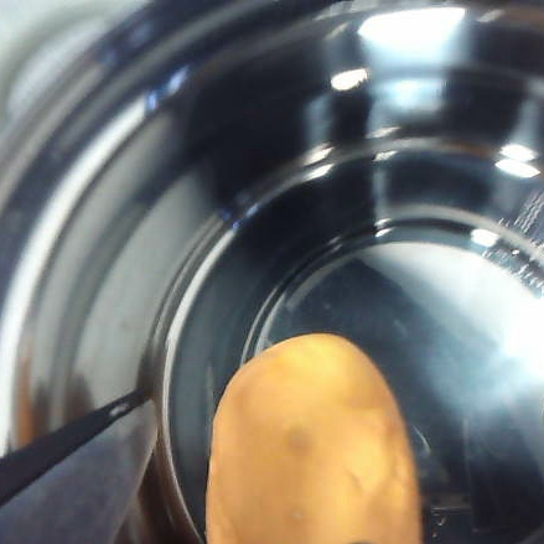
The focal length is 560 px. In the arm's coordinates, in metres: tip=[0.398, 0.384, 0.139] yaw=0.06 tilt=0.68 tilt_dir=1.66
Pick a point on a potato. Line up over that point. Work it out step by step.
Potato: at (311, 465)
Going straight down, the gripper lands at: (351, 408)
Offset right in the picture ≈ -0.010 m
Offset up in the picture ≈ -0.014 m
Picture right, in the arm's axes = (cos(yaw), sin(yaw)) = (cos(0.06), sin(0.06)) = (0.998, 0.060)
Picture up, in the arm's axes = (-sin(yaw), cos(yaw)) = (-0.060, 0.998)
Move = offset right * picture right + offset up * picture up = -0.010 * (0.998, 0.060) + (-0.014) * (-0.060, 0.998) = (-0.009, -0.015) m
New position = tip + move = (0.398, 0.384) + (-0.009, -0.015) = (0.389, 0.369) m
Length of the move = sqrt((-0.009)^2 + (-0.015)^2) = 0.017 m
Already lined up (within 0.02 m)? 0.017 < 0.02, so yes
